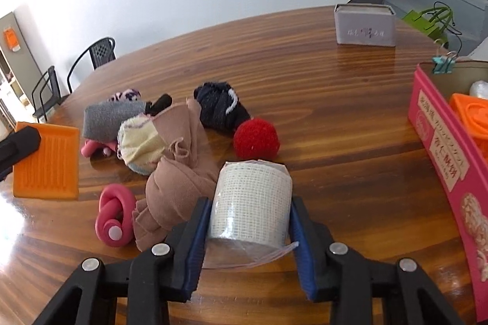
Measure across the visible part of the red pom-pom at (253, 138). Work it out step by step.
True size ≈ 3.7 cm
Opposite edges: (233, 138), (278, 139)
Size in pixels = √((278 - 233)² + (139 - 138)²) = 45 px
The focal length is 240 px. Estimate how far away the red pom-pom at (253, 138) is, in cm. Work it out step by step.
Depth = focal length · true size / size in pixels = 240 · 3.7 / 45 = 19.7 cm
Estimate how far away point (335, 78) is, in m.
0.292
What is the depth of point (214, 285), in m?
0.142
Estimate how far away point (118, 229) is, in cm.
15.2
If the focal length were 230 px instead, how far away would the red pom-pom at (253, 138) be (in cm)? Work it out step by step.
Depth = focal length · true size / size in pixels = 230 · 3.7 / 45 = 18.9 cm
